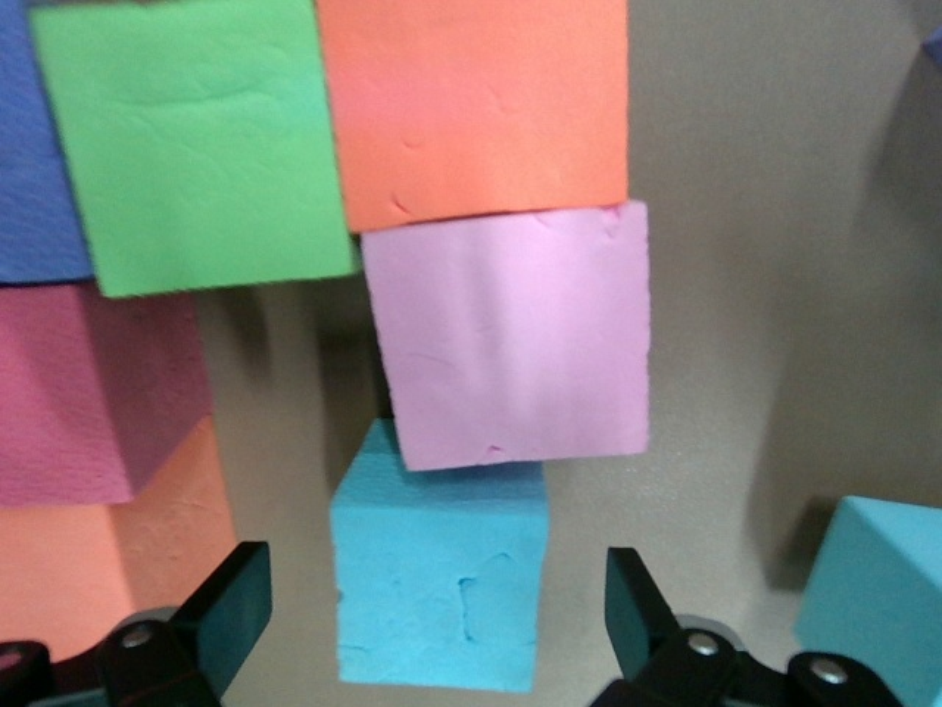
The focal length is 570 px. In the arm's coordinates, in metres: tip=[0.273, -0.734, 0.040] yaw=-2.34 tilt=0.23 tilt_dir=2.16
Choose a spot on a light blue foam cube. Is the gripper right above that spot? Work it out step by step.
Light blue foam cube: pixel (439, 551)
Spot straight below the gripper: (439, 575)
Error right in the picture ≈ 0.002 m
Error up in the picture ≈ 0.019 m
Picture right, in the arm's axes = (cos(yaw), sin(yaw)) = (cos(-2.34), sin(-2.34)) = (-0.696, -0.718)
Picture up, in the arm's axes = (-sin(yaw), cos(yaw)) = (0.718, -0.696)
Move = error right · picture right + error up · picture up = 0.002 · (-0.696, -0.718) + 0.019 · (0.718, -0.696) = (0.012, -0.015) m
Goal = tip + move = (0.273, -0.734) + (0.012, -0.015) = (0.285, -0.749) m
Distance to move = √(0.012² + (-0.015)²) = 0.019 m
Lined up (within 0.02 m)? 0.019 < 0.02, so yes
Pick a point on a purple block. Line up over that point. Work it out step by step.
Purple block: pixel (515, 317)
Spot straight below the gripper: (439, 575)
Error right in the picture ≈ 0.021 m
Error up in the picture ≈ 0.079 m
Picture right, in the arm's axes = (cos(yaw), sin(yaw)) = (cos(-2.34), sin(-2.34)) = (-0.696, -0.718)
Picture up, in the arm's axes = (-sin(yaw), cos(yaw)) = (0.718, -0.696)
Move = error right · picture right + error up · picture up = 0.021 · (-0.696, -0.718) + 0.079 · (0.718, -0.696) = (0.042, -0.070) m
Goal = tip + move = (0.273, -0.734) + (0.042, -0.070) = (0.315, -0.804) m
Distance to move = √(0.042² + (-0.070)²) = 0.082 m
Already lined up (within 0.02 m)? 0.082 ≥ 0.02, so no
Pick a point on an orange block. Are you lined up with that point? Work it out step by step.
Orange block: pixel (476, 106)
Spot straight below the gripper: (439, 575)
Error right in the picture ≈ 0.013 m
Error up in the picture ≈ 0.124 m
Picture right, in the arm's axes = (cos(yaw), sin(yaw)) = (cos(-2.34), sin(-2.34)) = (-0.696, -0.718)
Picture up, in the arm's axes = (-sin(yaw), cos(yaw)) = (0.718, -0.696)
Move = error right · picture right + error up · picture up = 0.013 · (-0.696, -0.718) + 0.124 · (0.718, -0.696) = (0.080, -0.096) m
Goal = tip + move = (0.273, -0.734) + (0.080, -0.096) = (0.353, -0.830) m
Distance to move = √(0.080² + (-0.096)²) = 0.125 m
Lined up (within 0.02 m)? 0.125 ≥ 0.02, so no
